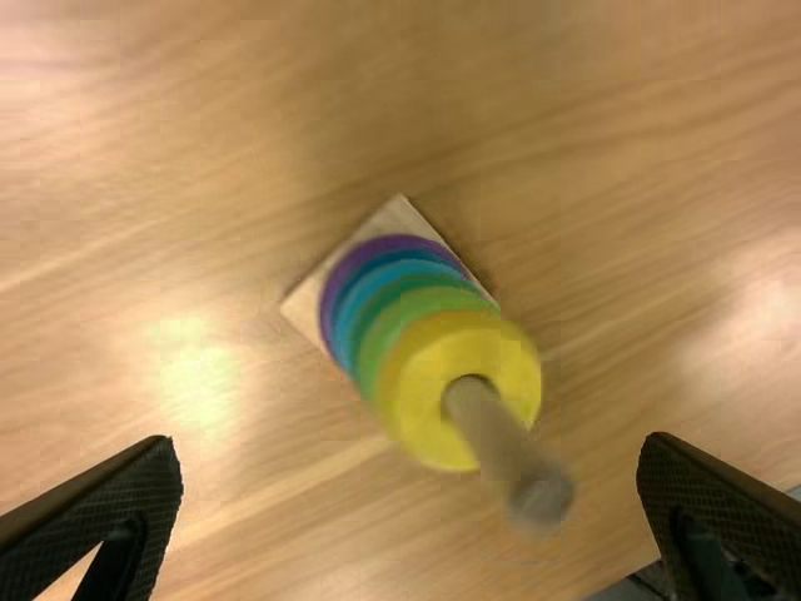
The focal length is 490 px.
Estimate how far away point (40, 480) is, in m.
0.254
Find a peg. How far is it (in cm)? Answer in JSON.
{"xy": [494, 438], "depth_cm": 10.7}
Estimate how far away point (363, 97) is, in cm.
24.8
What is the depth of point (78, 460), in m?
0.256
